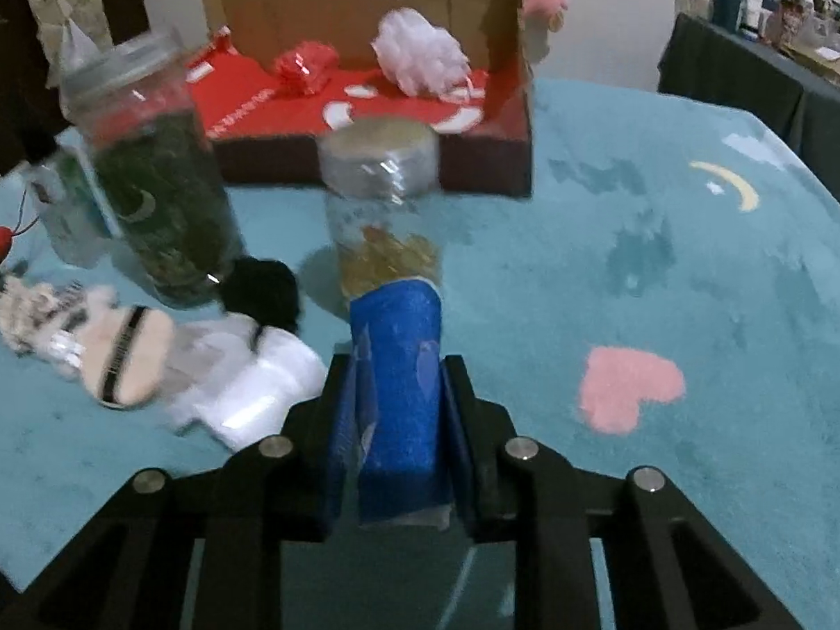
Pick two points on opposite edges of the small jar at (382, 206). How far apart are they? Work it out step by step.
Actual span ≈ 3.7 cm
Opposite edges: (327, 214), (432, 199)
Apparent span = √((432 - 327)² + (214 - 199)²) = 106 px
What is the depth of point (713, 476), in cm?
10.6
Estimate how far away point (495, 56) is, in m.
0.42
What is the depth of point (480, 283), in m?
0.19
